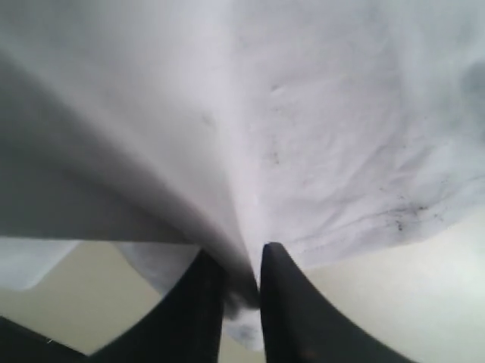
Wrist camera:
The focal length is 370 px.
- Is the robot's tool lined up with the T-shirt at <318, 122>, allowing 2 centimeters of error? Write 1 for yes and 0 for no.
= 0
